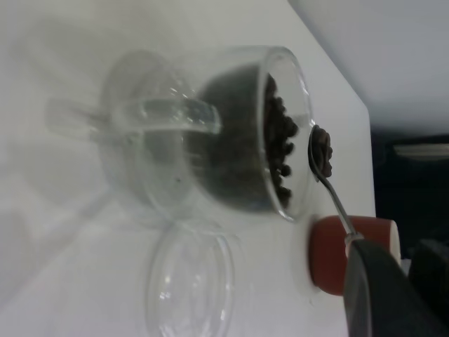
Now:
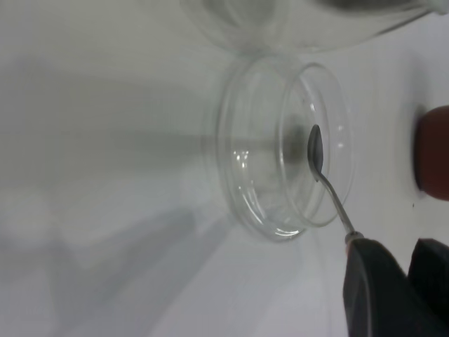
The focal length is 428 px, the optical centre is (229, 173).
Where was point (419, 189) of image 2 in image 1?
[314, 285]
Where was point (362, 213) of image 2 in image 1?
[265, 320]
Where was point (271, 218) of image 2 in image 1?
out of view
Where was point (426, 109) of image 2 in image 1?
[319, 217]
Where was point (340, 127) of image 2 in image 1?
[245, 252]
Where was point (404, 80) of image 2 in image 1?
hidden
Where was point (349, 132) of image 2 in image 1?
[253, 254]
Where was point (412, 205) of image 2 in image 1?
[309, 300]
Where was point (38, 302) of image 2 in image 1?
out of view
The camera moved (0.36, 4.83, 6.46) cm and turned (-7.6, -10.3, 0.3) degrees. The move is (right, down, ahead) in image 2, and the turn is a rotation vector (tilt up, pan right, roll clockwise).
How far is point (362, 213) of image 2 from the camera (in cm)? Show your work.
Match in image 1: (265, 320)
Lens distortion: small
With the camera's turn undone = (265, 320) rotated by (7.6, 10.3, -0.3) degrees = (342, 262)
Shift in y = 262 - 213 = 49 px
Pixels from centre = 262 - 173 = 89 px
Depth = (focal length × move down - pixels from centre × move ahead) / shift = (428 × 4.83 - 89 × 6.46) / 49 = (2067.24 - 574.94) / 49 = 1492.3 / 49 = 30.5 cm
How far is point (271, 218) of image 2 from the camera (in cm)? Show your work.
Match in image 1: out of view, so can't triangulate
Depth by eye ≈ 21.6 cm
